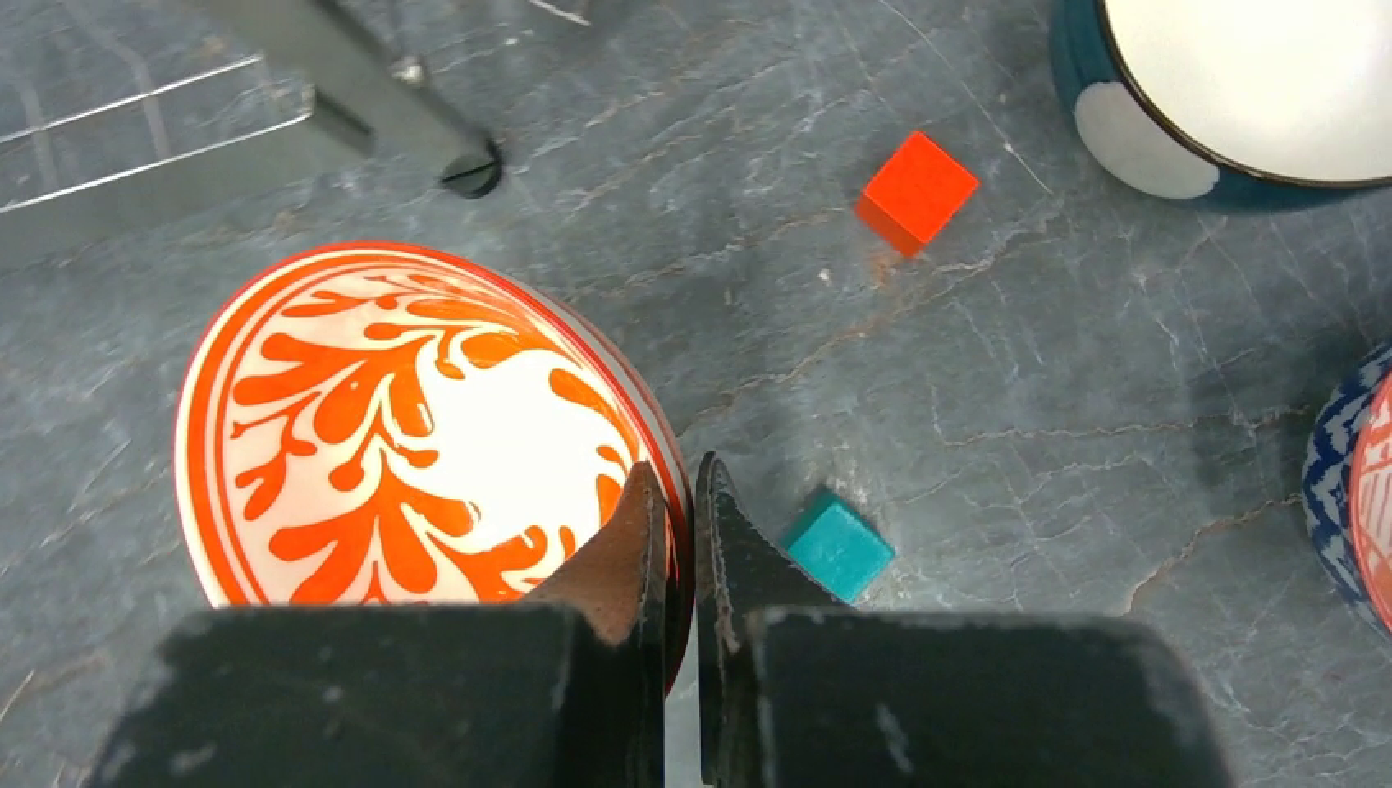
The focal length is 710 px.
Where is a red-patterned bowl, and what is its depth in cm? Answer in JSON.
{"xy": [417, 427], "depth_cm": 17.6}
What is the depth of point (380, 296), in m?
0.15
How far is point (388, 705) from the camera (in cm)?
3.2
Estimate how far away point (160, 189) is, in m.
0.21
